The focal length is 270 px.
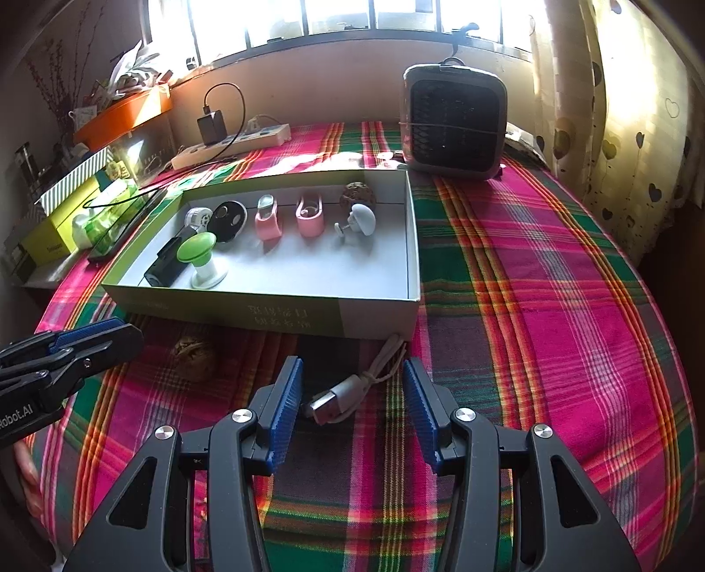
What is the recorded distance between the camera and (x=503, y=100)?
0.19 meters

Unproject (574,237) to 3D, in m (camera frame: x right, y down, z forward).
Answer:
(0.228, -0.059, 0.202)

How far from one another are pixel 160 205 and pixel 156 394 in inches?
12.68

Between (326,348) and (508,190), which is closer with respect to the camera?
(326,348)

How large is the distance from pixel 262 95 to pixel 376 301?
613mm

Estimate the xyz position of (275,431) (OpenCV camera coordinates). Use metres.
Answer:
(-0.023, 0.042, 0.074)

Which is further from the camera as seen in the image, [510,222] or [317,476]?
[510,222]

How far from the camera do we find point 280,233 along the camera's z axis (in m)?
0.21

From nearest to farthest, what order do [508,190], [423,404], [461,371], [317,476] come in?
1. [423,404]
2. [317,476]
3. [461,371]
4. [508,190]

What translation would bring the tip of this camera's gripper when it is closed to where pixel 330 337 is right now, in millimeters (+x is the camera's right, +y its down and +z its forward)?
(-13, -12, 27)

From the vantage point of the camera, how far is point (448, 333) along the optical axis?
0.492 feet

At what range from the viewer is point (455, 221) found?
0.22m

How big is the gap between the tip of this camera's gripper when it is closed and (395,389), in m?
0.03

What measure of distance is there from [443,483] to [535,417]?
61 mm

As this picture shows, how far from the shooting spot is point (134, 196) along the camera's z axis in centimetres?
32.9

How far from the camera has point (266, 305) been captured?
13.7cm

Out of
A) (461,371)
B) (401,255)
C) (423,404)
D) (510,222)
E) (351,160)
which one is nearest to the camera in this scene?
(423,404)

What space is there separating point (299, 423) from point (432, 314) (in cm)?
9.9

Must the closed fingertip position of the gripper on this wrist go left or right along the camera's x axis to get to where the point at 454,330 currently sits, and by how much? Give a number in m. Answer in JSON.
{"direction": "right", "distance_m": 0.060}

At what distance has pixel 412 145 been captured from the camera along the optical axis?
0.26m

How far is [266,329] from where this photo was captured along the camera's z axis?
157 mm

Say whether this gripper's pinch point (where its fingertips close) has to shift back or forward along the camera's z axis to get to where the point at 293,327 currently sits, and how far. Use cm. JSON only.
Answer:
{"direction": "forward", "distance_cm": 2.0}

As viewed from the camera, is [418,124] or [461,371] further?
[418,124]

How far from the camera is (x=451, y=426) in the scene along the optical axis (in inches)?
2.89

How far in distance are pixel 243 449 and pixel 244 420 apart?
0.035 ft

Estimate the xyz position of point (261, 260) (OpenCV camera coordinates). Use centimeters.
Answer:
(-6.9, -2.7, 20.4)

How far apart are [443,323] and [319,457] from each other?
102 millimetres
